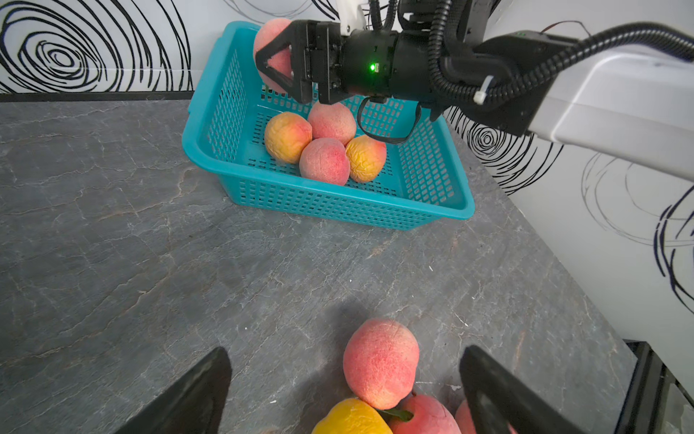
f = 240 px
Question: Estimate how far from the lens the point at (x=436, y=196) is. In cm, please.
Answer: Roughly 38.1 centimetres.

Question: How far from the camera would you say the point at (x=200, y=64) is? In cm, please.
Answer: Looks like 40.5 centimetres.

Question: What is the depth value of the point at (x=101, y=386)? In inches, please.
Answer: I'd say 8.0 inches.

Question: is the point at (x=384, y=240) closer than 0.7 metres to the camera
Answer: yes

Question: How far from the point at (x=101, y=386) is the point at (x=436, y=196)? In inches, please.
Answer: I get 16.8 inches.

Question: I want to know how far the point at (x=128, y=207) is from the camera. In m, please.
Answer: Around 0.277 metres.

